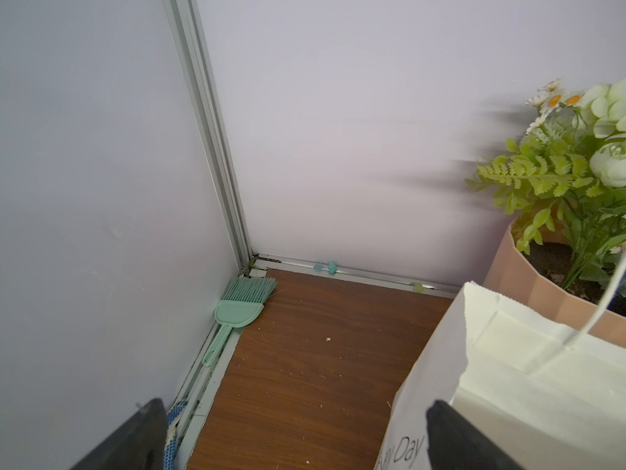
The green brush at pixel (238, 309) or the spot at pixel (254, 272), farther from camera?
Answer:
That's the spot at pixel (254, 272).
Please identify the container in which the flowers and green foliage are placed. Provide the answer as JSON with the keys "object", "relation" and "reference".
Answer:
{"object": "flowers and green foliage", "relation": "in", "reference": "pink pot"}
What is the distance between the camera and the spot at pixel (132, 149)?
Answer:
About 12.1 inches from the camera.
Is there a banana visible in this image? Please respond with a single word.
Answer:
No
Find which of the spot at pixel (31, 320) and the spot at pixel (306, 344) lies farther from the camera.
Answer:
The spot at pixel (306, 344) is further.
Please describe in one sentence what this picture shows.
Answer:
The picture shows the corner of a brown wood-patterned surface enclosed by pale walls, with a small green brush lying near the corner, and a white paper bag and a pink pot of flowers and green foliage on the right.
